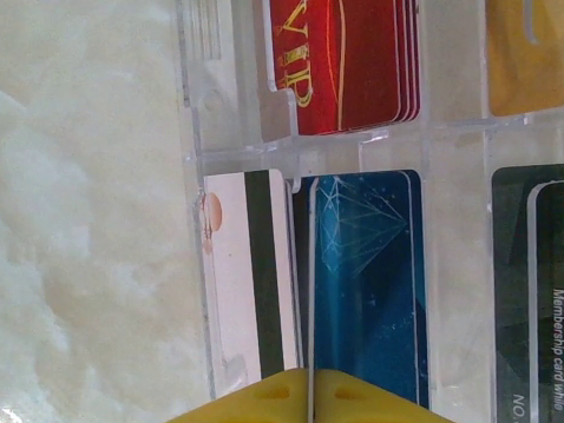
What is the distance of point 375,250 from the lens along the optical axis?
10.7 centimetres

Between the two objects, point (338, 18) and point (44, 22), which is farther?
point (44, 22)

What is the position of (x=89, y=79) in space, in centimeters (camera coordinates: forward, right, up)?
(16.0, -6.5, 4.4)

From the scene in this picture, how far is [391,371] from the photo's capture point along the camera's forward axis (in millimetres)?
106

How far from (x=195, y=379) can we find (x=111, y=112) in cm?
10.0

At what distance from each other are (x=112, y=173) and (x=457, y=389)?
15.9 centimetres

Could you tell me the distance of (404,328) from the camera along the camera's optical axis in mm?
107

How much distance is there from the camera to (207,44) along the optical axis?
0.540ft

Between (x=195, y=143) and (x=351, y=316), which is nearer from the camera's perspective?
(x=351, y=316)

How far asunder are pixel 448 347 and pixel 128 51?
165mm

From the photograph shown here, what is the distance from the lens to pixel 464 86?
17.9cm

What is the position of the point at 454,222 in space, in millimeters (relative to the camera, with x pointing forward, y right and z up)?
(182, 69, -4)

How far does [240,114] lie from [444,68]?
81 mm

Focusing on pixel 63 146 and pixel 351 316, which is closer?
pixel 351 316

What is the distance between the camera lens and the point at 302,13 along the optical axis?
0.118 metres

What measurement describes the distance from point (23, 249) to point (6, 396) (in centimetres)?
5.2

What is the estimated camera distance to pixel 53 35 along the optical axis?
15.8 cm

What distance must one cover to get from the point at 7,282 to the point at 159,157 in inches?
2.60

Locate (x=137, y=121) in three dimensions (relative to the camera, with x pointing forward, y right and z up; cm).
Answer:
(16.3, -4.9, 3.1)

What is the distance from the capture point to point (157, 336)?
168mm

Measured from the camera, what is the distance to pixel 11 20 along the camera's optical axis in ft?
0.511
